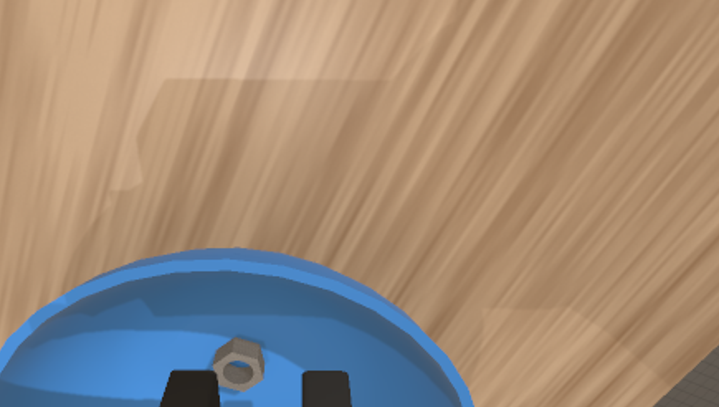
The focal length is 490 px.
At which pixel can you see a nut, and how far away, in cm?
(238, 374), 17.0 cm

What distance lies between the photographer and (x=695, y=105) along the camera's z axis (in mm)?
157

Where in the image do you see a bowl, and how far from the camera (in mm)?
(180, 321), 163 mm

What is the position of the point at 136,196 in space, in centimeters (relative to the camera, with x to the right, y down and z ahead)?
(-7.1, -0.2, 14.8)

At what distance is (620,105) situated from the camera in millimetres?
154

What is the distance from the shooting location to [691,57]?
151 millimetres

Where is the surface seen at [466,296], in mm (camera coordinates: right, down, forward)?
(36, 33, 176)

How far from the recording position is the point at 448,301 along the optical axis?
0.577ft

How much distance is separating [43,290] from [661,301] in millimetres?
216

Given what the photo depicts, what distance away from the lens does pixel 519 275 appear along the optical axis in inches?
6.87

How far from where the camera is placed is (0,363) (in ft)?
0.367

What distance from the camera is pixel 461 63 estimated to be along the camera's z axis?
0.474 feet

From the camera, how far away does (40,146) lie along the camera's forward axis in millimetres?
139
